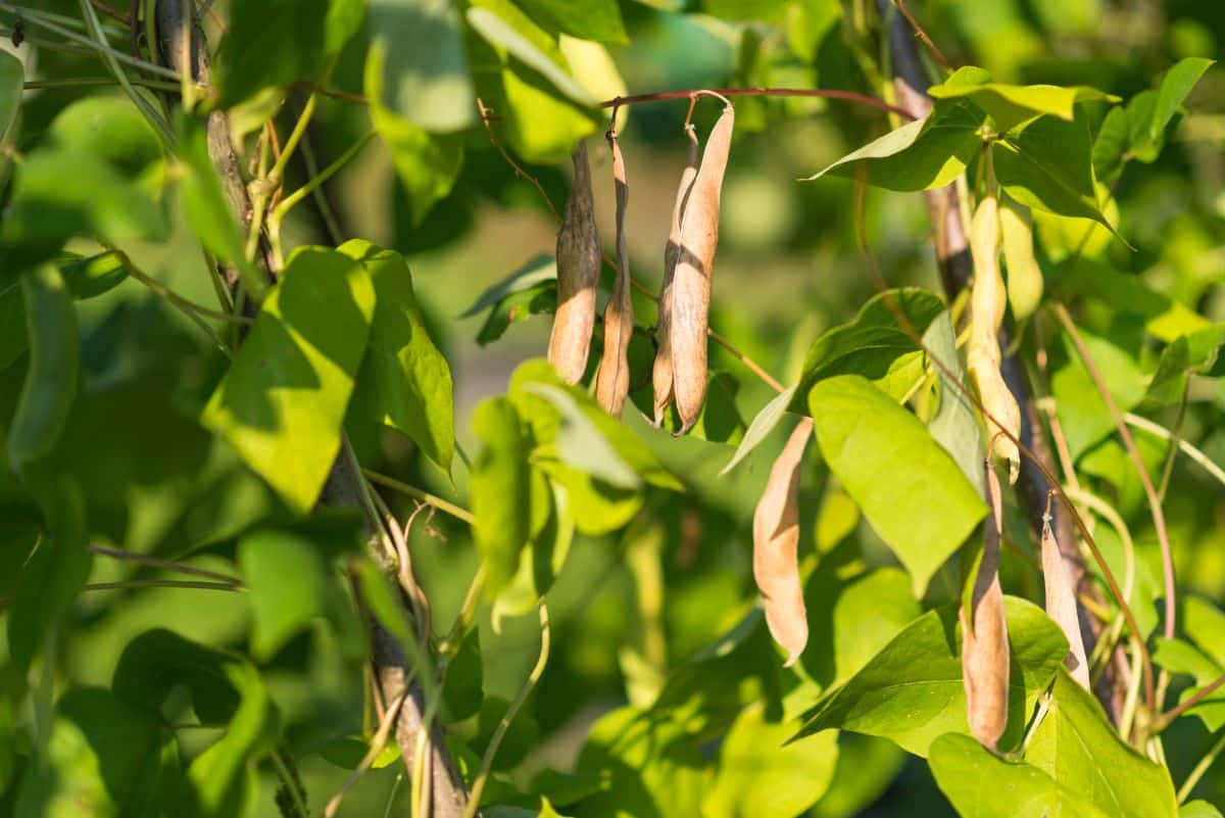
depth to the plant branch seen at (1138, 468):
28.3 inches
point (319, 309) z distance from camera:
21.7 inches
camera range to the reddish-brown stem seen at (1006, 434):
23.5 inches
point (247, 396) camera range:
20.9 inches
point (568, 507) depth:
22.1 inches
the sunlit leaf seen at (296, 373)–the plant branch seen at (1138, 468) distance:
14.4 inches
